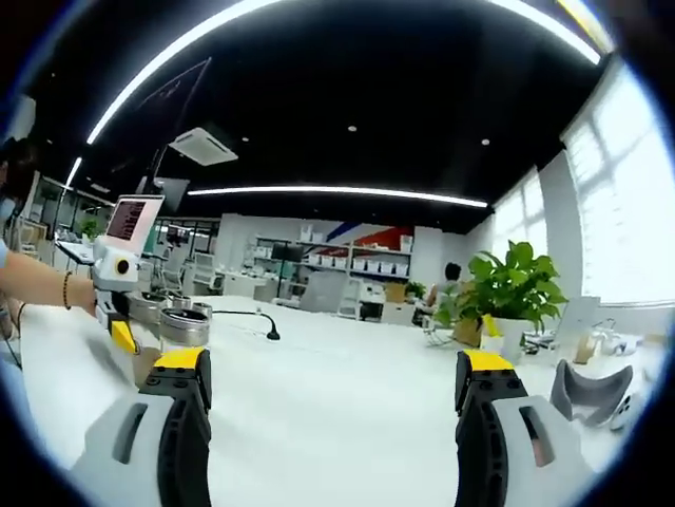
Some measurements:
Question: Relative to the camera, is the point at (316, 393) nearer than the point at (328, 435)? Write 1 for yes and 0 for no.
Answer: 0

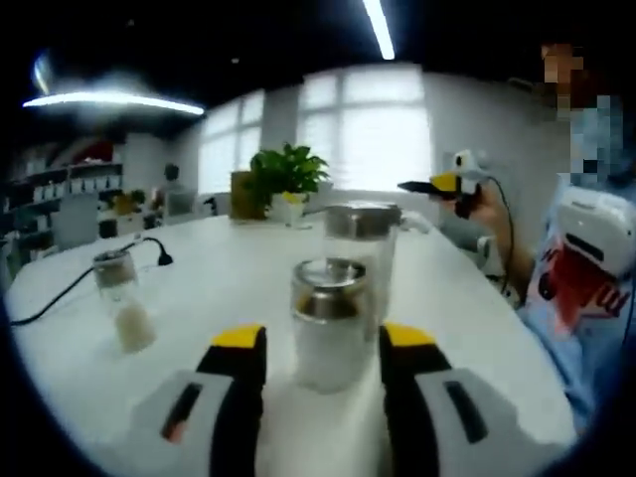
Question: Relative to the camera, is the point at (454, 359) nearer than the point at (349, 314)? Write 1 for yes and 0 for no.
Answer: 0

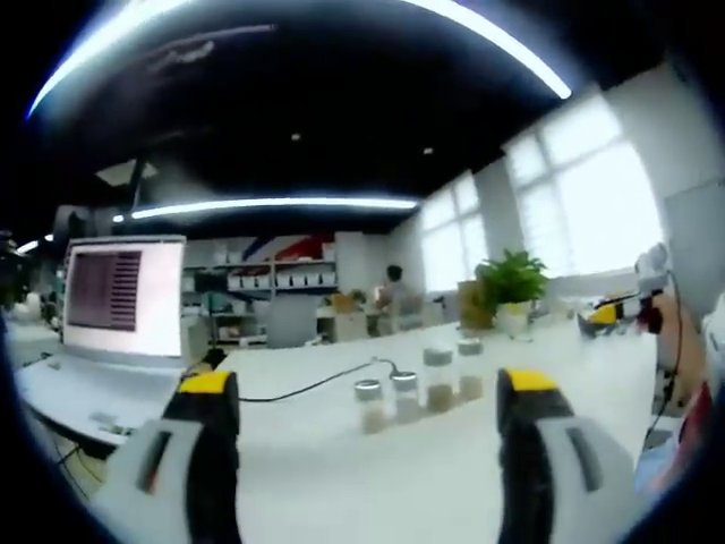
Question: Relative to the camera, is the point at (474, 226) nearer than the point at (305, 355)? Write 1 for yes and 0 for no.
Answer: 0

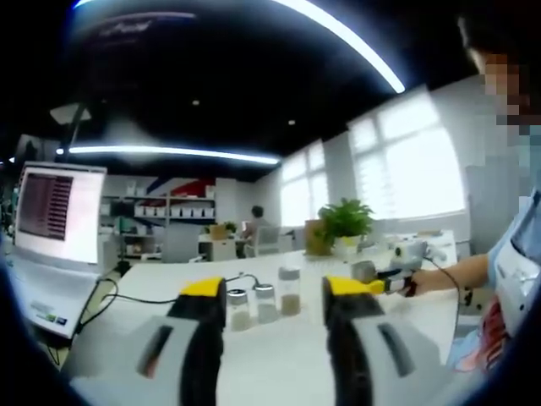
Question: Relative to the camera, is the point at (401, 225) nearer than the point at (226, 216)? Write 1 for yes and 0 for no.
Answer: 1

